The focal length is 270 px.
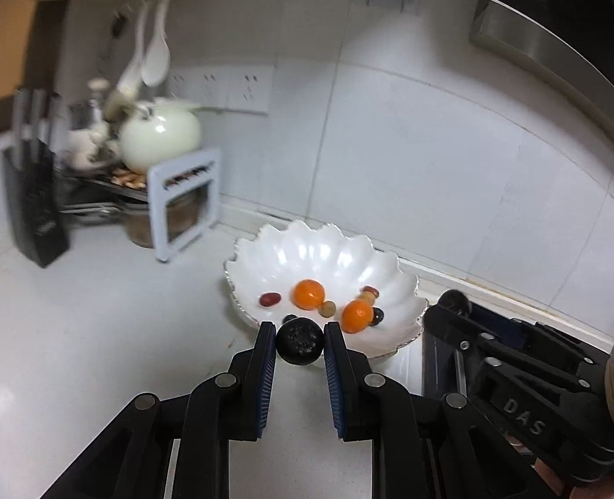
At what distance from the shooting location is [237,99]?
438 millimetres

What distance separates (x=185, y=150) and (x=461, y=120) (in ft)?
1.51

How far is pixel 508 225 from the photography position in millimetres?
394

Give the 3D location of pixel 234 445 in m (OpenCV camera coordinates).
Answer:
(-0.070, 0.192, 0.208)

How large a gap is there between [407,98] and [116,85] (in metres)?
0.57

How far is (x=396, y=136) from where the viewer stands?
0.40m

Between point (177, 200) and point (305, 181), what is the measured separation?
23.1 centimetres

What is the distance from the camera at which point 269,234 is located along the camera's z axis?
1.420ft

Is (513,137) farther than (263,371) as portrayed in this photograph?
Yes

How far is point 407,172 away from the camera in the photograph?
1.379 ft

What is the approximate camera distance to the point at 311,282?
1.258ft

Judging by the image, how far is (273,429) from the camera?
233 millimetres

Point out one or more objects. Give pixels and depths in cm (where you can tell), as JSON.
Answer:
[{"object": "cream teapot", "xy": [162, 137], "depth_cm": 36.5}, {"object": "white counter", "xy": [83, 335], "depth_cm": 25.6}, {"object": "white scalloped bowl", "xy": [325, 256], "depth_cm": 47.2}, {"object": "black knife block", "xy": [32, 208]}, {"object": "small round black fruit", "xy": [300, 341], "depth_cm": 11.1}]

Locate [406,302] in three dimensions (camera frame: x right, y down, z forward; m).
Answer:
(0.150, 0.079, 0.383)

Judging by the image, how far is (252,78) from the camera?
41.1 centimetres

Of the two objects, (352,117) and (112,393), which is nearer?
(112,393)

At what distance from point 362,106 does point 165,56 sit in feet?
1.14

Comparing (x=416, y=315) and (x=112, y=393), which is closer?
(x=112, y=393)
